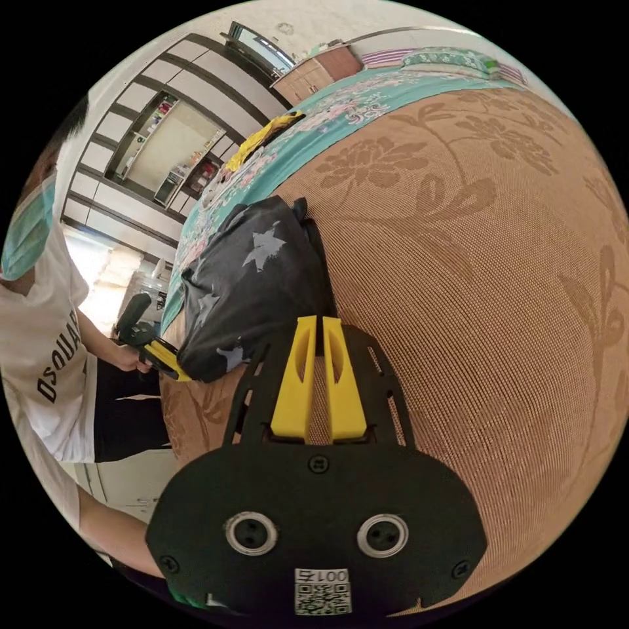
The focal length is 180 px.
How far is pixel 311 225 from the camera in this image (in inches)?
8.81

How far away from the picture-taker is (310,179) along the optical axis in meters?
0.282

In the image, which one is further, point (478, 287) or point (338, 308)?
point (338, 308)

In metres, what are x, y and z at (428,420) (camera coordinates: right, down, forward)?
(0.082, 0.073, 0.109)

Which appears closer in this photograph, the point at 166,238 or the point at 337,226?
the point at 337,226

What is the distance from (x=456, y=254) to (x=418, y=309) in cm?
6.2

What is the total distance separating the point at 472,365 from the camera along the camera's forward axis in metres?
0.103

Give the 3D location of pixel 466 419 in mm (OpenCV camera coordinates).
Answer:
(106, 70, 94)

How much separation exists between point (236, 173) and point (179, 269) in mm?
452

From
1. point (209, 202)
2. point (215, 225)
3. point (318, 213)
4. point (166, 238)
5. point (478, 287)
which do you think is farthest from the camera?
point (166, 238)

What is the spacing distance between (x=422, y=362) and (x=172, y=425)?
49.6cm

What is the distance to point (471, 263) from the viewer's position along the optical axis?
0.385ft

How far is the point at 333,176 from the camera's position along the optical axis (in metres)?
0.250

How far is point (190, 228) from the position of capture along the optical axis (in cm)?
76.5

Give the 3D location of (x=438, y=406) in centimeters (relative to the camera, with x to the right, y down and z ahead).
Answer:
(8.8, 6.2, 10.9)

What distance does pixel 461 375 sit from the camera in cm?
10.5

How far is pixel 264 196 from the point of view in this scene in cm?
35.2

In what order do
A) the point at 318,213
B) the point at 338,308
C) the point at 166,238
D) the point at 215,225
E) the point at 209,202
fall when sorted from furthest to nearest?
the point at 166,238
the point at 209,202
the point at 215,225
the point at 318,213
the point at 338,308

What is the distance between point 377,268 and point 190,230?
3.191 ft

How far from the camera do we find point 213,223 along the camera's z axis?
1.671ft

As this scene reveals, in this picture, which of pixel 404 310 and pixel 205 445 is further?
pixel 205 445

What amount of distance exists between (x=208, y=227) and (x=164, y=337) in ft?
1.285

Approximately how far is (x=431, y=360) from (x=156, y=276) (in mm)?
3129
